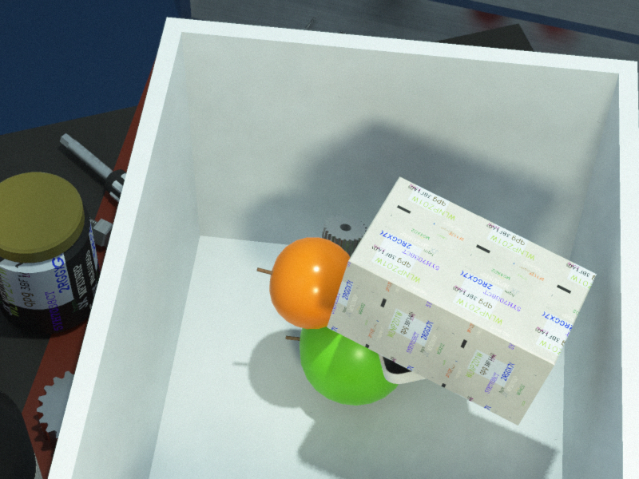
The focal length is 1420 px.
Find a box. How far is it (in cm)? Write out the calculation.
Position in the image: (459, 300)
Edge pixels: (356, 249), (560, 351)
Size in the image = √((560 - 356)² + (351 - 249)²) = 228 px
Actual size ≈ 12.8 cm
Depth = focal length × actual size / size in the image = 1420 × 12.8 / 228 = 79.7 cm
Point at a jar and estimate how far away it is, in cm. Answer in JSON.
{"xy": [45, 254], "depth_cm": 94.9}
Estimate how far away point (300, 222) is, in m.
1.048
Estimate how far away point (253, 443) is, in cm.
97.1
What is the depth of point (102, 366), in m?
0.763
